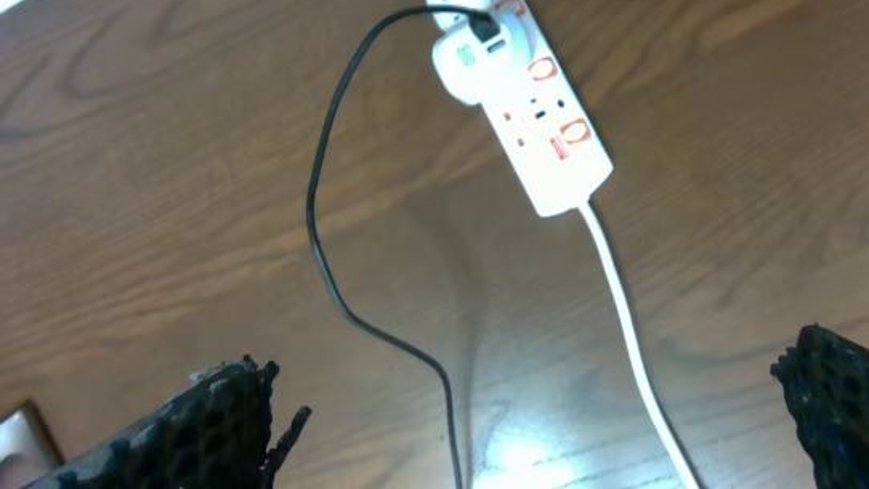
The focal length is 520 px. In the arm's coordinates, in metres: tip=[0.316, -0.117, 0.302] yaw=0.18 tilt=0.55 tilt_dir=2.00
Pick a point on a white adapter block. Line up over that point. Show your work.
White adapter block: pixel (515, 80)
Spot straight below the gripper: (570, 285)
Gap right in the picture ≈ -0.038 m
Gap up in the picture ≈ 0.151 m
Picture right, in the arm's axes = (cos(yaw), sin(yaw)) = (cos(0.18), sin(0.18)) = (0.984, 0.179)
Picture up, in the arm's axes = (-sin(yaw), cos(yaw)) = (-0.179, 0.984)
Move = gap right * picture right + gap up * picture up = -0.038 * (0.984, 0.179) + 0.151 * (-0.179, 0.984) = (-0.064, 0.142) m
Goal = tip + move = (0.316, -0.117) + (-0.064, 0.142) = (0.252, 0.025) m
Length of the move = sqrt((-0.064)^2 + 0.142^2) = 0.156 m
Already lined up (within 0.02 m)? 0.156 >= 0.02, so no
